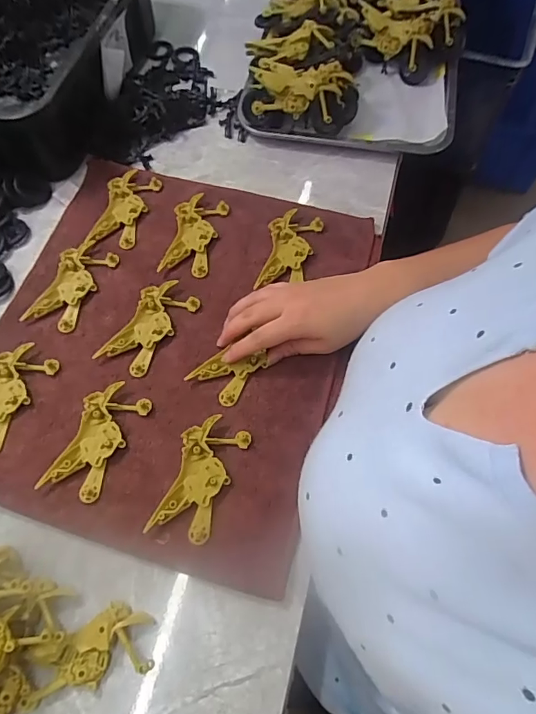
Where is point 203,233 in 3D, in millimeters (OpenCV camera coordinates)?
(-70, -133, 501)

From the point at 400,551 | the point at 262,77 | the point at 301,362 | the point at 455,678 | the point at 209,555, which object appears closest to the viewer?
the point at 455,678

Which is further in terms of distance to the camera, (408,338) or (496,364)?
(408,338)

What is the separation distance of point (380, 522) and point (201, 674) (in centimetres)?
19.7

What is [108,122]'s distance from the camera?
55.6 centimetres

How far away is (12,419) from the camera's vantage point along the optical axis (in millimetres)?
420

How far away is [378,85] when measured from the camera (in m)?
0.624

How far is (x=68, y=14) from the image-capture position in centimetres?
69.1

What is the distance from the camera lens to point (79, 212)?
0.529 meters

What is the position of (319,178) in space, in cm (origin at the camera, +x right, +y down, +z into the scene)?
(6.1, -21.1, 54.9)

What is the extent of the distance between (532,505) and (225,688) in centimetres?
26.9

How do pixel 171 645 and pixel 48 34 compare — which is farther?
pixel 48 34

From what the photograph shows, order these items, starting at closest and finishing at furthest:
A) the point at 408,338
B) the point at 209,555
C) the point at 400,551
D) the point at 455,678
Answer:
the point at 455,678, the point at 400,551, the point at 408,338, the point at 209,555

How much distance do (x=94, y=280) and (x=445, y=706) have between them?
445mm

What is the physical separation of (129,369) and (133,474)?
0.099 m

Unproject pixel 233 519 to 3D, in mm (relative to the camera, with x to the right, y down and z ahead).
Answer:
(-28, 132, 378)

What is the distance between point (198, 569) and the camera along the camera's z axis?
36.9 centimetres

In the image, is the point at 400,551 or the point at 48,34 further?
the point at 48,34

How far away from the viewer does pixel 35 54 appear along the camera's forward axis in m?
0.654

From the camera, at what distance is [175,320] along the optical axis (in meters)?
0.462

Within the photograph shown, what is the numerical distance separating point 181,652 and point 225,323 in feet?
0.898

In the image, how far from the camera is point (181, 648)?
34.8 cm

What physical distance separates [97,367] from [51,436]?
0.239ft
